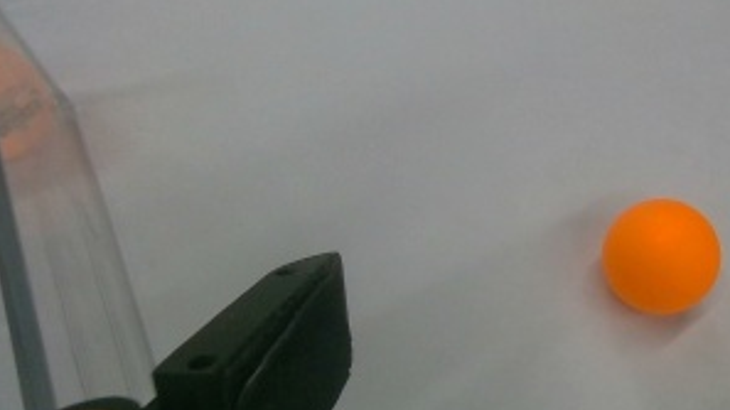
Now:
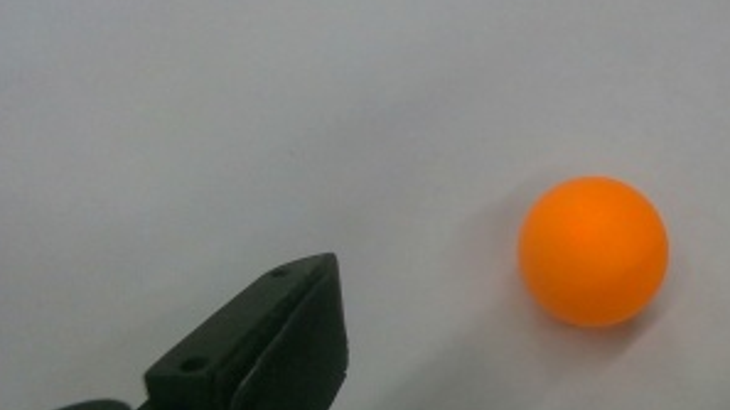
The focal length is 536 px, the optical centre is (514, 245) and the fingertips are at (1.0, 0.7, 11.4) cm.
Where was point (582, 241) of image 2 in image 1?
[657, 249]
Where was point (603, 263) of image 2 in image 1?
[671, 267]
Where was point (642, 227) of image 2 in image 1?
[702, 241]
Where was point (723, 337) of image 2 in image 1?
out of view
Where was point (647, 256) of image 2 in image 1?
[703, 264]
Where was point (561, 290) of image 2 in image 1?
[634, 288]
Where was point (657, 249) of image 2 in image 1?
[712, 258]
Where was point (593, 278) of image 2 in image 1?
[663, 278]
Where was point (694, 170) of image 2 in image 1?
out of view
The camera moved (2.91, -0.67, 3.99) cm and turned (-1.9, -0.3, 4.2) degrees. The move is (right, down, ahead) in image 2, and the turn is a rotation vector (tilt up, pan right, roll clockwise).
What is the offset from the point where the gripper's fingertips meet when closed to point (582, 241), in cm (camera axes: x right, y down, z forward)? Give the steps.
Match in image 1: (657, 249)
Lens distortion: small
With the camera's turn undone = (657, 249) rotated by (1.9, 0.3, -4.2) degrees = (659, 221)
Shift in x = 659 - 582 = 77 px
Pixels from centre = 659 - 514 = 145 px
Depth = (focal length * move right - pixels from centre * move ahead) / shift = (536 * 2.91 - 145 * 3.99) / 77 = (1559.76 - 578.55) / 77 = 981.21 / 77 = 12.7 cm
Right of the camera = (x - centre x) * depth / focal length = (582 - 514) * 12.7 / 536 = 1.6 cm
Down from the camera = (y - centre y) * depth / focal length = (241 - 245) * 12.7 / 536 = -0.1 cm
Offset = (right, down, depth) - fingertips = (1.6, -0.1, 12.7) - (1.0, 0.7, 11.4) = (0.6, -0.8, 1.3) cm
Between the fingers? no
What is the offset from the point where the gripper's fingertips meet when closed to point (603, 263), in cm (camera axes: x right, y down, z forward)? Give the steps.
Match in image 1: (671, 267)
Lens distortion: small
With the camera's turn undone = (671, 267) rotated by (1.9, 0.3, -4.2) degrees = (675, 238)
Shift in x = 675 - 603 = 72 px
Pixels from centre = 675 - 514 = 161 px
Depth = (focal length * move right - pixels from centre * move ahead) / shift = (536 * 2.91 - 161 * 3.99) / 72 = (1559.76 - 642.39) / 72 = 917.37 / 72 = 12.7 cm
Right of the camera = (x - centre x) * depth / focal length = (603 - 514) * 12.7 / 536 = 2.1 cm
Down from the camera = (y - centre y) * depth / focal length = (263 - 245) * 12.7 / 536 = 0.4 cm
Offset = (right, down, depth) - fingertips = (2.1, 0.4, 12.7) - (1.0, 0.7, 11.4) = (1.1, -0.3, 1.3) cm
Between the fingers? maybe
